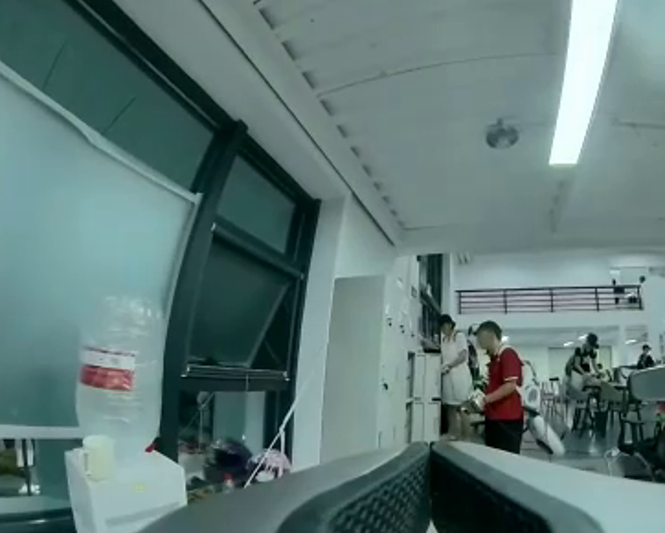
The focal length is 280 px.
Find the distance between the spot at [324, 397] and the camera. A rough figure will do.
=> Approximately 71 in
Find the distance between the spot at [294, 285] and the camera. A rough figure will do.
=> Approximately 86 in
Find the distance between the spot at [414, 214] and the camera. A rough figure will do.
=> Approximately 118 in
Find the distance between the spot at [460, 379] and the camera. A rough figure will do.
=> Approximately 104 in
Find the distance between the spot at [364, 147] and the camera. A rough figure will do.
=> Approximately 88 in
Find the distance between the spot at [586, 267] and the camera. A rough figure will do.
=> Approximately 155 in
